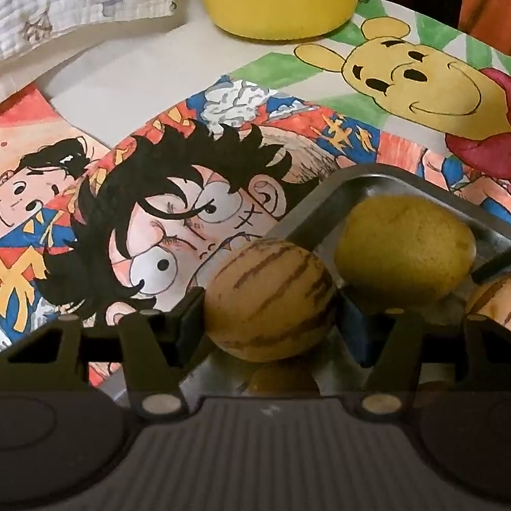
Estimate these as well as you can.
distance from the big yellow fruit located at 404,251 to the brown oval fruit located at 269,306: 59 millimetres.
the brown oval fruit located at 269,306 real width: 51 millimetres.
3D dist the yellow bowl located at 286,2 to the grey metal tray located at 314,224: 226 millimetres.
